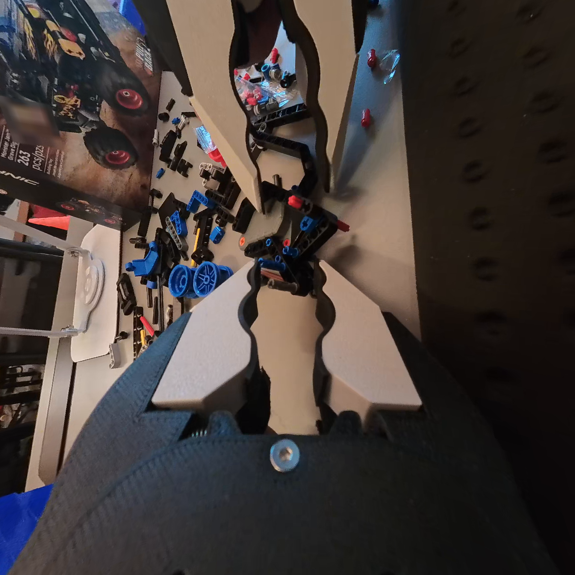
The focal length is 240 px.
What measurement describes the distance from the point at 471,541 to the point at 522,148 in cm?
13.0

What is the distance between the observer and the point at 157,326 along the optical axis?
27.2 centimetres

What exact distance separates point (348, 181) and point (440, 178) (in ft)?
0.196

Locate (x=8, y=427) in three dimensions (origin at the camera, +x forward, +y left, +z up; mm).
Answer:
(1413, 1632, -820)

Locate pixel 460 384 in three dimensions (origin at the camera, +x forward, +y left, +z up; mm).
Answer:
(99, -71, -40)

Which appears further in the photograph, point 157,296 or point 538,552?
point 157,296

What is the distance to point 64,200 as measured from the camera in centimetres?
27.7

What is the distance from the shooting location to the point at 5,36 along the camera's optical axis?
0.227 metres

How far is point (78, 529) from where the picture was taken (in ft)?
0.132

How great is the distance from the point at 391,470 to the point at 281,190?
0.485 feet

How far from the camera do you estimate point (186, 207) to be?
0.838ft

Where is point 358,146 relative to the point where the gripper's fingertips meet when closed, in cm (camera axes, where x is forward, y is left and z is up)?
(0.9, -4.7, 7.8)

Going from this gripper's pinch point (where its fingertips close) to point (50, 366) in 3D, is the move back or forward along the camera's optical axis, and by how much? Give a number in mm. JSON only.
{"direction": "forward", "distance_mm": 314}

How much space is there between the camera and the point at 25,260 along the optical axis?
40.98 inches

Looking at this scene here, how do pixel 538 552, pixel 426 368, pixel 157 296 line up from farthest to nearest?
pixel 157 296
pixel 426 368
pixel 538 552

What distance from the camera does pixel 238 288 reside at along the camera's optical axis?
0.106 m

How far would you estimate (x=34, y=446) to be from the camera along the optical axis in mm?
455

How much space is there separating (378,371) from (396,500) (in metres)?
0.032

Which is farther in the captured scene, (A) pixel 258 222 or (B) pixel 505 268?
(A) pixel 258 222

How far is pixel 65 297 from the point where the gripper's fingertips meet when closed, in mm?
545

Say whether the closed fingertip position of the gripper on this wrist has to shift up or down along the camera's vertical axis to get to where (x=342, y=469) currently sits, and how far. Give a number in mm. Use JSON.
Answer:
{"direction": "down", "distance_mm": 51}

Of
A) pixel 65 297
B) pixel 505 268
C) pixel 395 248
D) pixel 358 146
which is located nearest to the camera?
pixel 505 268

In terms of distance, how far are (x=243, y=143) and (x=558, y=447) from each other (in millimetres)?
175

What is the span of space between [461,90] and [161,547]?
0.183 m

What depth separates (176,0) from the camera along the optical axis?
93 millimetres

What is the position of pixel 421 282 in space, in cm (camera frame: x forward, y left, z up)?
(12.0, -6.6, 0.2)

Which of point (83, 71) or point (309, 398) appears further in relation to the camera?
point (83, 71)
